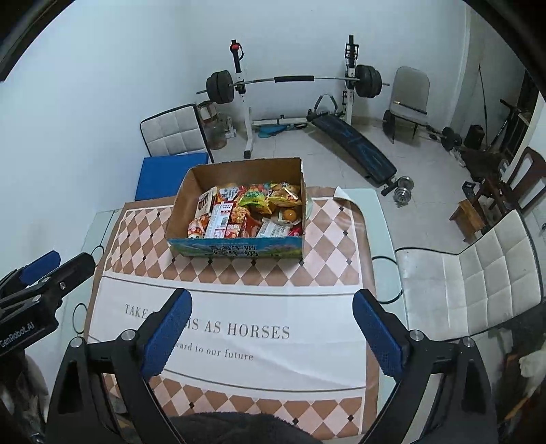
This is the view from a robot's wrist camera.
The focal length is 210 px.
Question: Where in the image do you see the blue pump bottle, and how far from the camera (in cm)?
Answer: I can't tell, because I don't see any blue pump bottle.

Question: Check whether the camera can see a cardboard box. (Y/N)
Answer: Y

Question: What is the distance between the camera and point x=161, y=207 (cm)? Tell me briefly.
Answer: Close to 66.7 centimeters.

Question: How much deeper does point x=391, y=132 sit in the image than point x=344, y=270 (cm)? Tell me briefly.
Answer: Point x=391, y=132 is 131.6 centimeters farther back.

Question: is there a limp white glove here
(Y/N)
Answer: N

